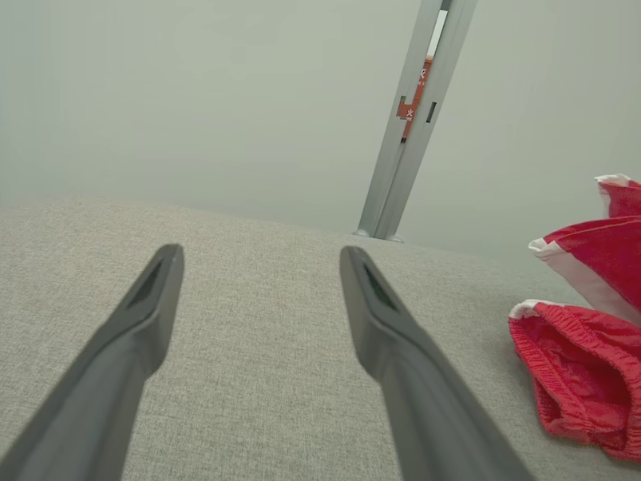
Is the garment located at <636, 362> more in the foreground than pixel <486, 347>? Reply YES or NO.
YES.
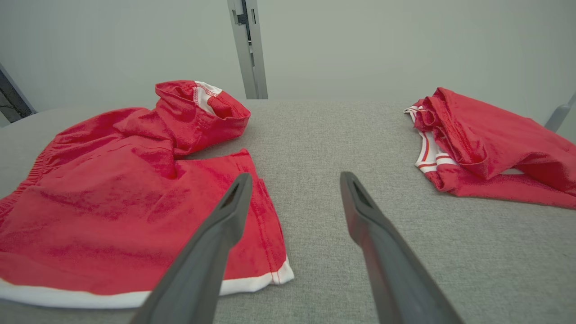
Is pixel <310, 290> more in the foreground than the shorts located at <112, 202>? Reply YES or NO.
YES.
